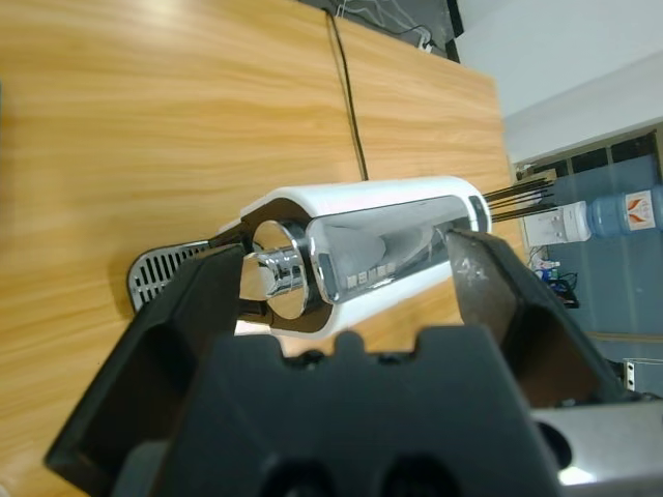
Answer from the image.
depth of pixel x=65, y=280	25.6cm.
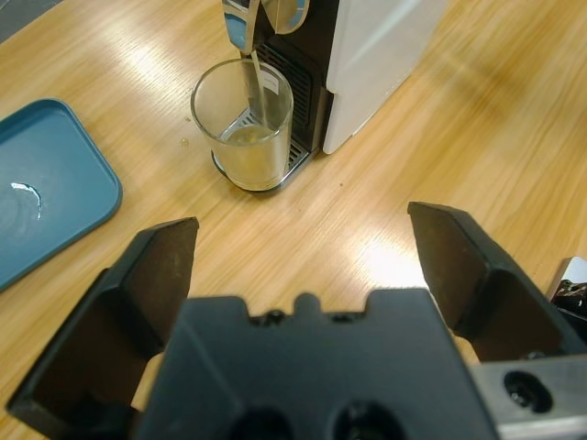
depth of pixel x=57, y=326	24.7cm.
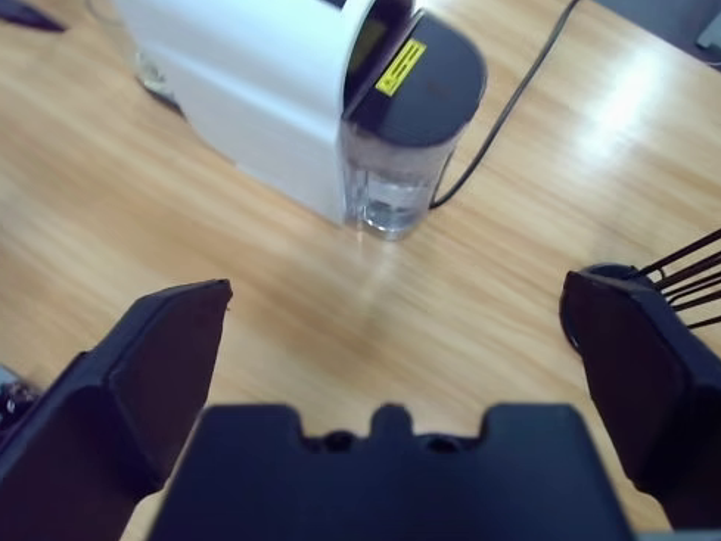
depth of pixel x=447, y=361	40.6cm.
